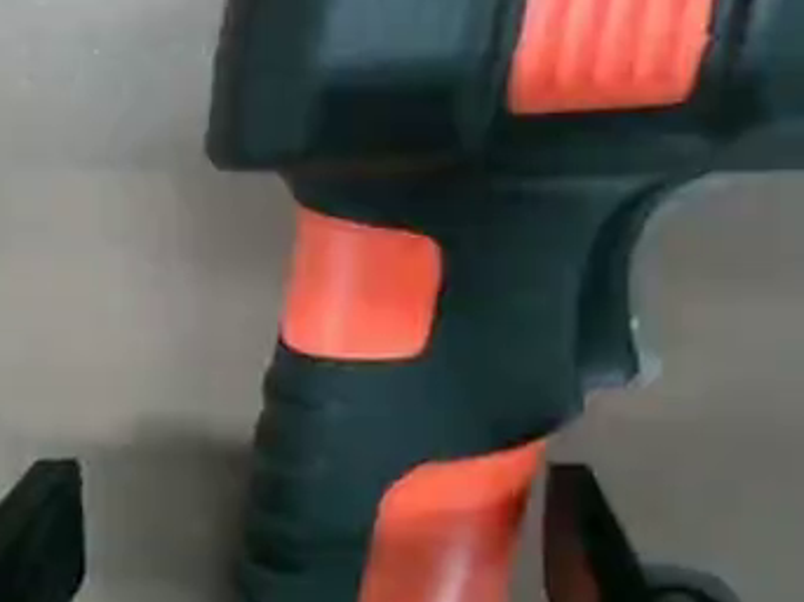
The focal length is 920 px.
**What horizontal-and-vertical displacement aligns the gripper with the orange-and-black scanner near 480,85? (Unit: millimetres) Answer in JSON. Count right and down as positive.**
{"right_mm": 22, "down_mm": -69}

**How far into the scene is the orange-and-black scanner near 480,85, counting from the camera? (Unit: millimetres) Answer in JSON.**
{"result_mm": 103}

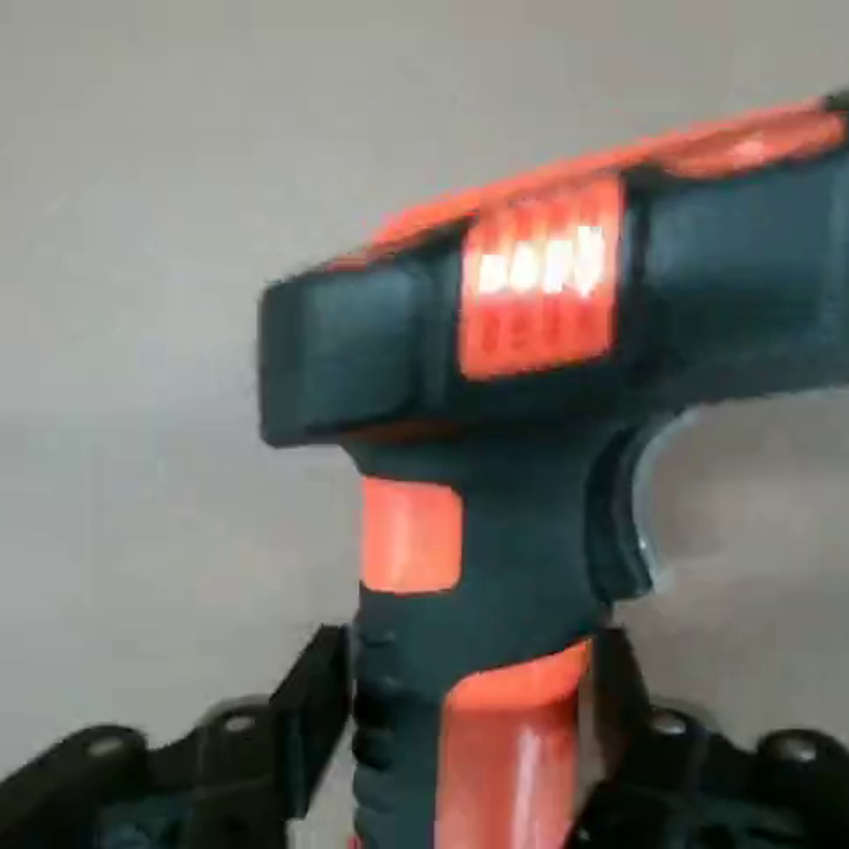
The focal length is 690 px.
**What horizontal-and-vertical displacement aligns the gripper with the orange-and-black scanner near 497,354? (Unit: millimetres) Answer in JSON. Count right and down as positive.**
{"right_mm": 7, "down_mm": -69}

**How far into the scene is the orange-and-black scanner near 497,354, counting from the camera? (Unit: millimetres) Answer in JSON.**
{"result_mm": 98}

